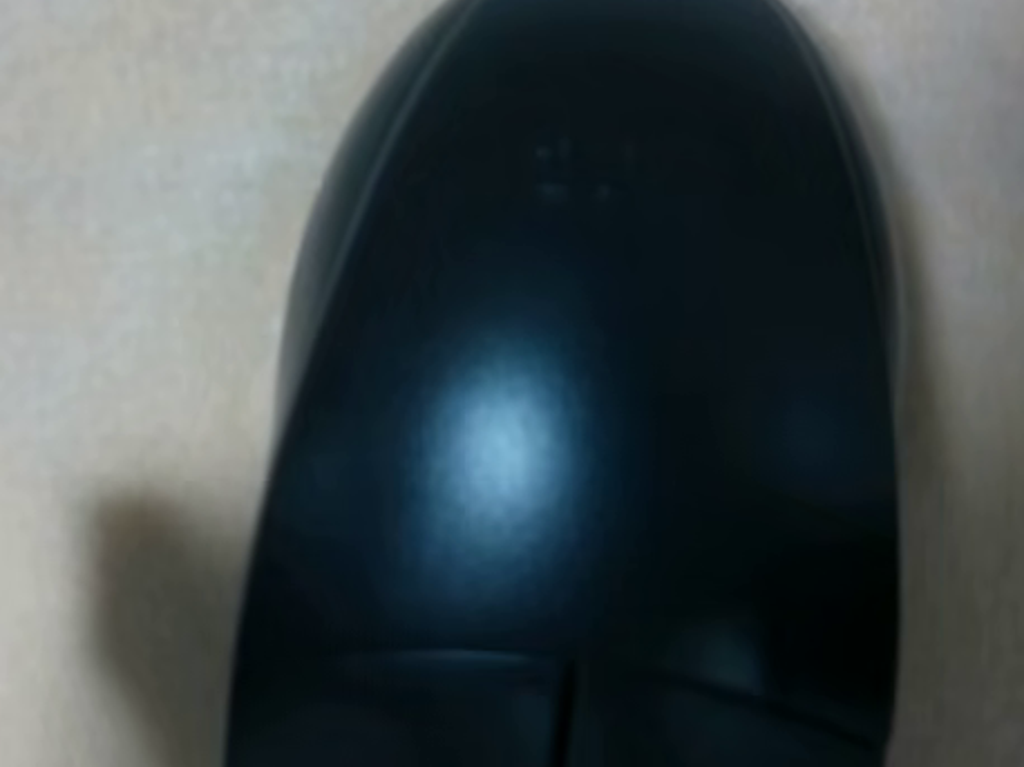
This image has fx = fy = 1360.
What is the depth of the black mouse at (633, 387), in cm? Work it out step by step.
Physical size ≈ 5.1 cm
Edge pixels: (280, 387), (888, 387)
Size in pixels = 888 - 280 = 608 px
Depth = focal length * physical size / size in pixels = 1360 * 5.1 / 608 = 11.4 cm
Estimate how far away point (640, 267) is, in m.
0.11
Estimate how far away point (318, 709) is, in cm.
11.1
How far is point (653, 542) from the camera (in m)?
0.11
